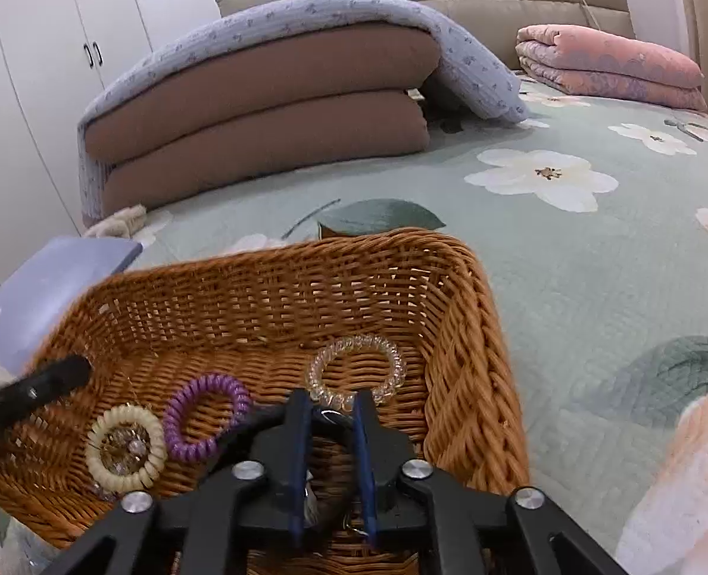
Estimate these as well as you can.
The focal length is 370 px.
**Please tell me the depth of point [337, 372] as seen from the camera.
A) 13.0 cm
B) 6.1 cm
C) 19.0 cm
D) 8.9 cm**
C

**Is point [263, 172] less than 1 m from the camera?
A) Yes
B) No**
A

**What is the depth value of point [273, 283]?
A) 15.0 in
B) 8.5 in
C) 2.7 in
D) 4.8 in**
B

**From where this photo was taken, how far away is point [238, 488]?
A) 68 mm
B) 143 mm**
A

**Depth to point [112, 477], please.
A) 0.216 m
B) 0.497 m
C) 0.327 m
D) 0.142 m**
D

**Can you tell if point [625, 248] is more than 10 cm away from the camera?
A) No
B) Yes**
B

